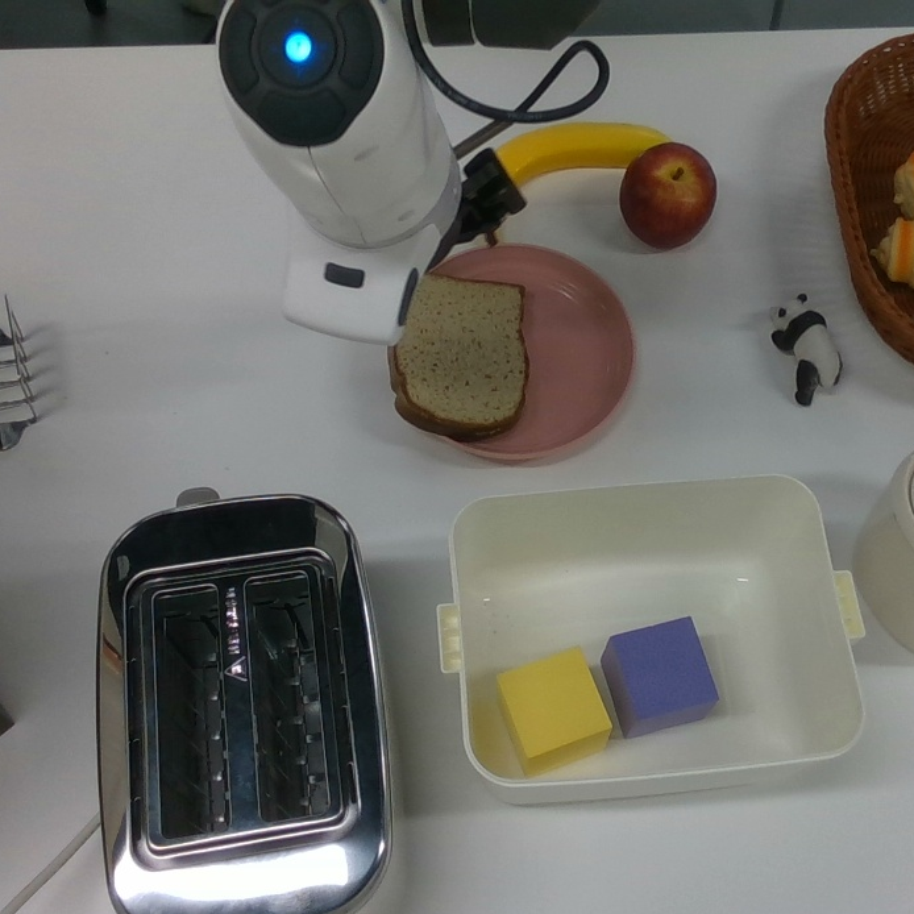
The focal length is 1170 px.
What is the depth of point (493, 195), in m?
0.731
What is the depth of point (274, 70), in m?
0.478
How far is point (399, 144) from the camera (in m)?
0.513
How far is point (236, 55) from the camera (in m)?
0.480
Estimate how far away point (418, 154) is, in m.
0.536
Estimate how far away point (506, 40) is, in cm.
56.0
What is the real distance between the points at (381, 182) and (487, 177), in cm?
20.0
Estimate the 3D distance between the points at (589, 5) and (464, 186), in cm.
19.1
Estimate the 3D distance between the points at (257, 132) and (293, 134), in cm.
1.8
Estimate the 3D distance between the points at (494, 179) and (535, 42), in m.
0.160
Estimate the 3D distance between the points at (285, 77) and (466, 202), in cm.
25.2
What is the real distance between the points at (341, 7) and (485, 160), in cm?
25.0
